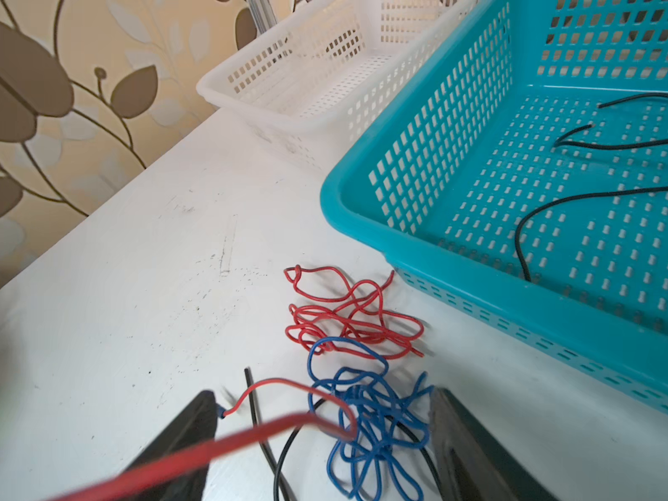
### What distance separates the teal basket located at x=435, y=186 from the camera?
25.6 cm

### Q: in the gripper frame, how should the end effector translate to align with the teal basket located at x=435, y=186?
10.2 cm to the right, 1.9 cm up

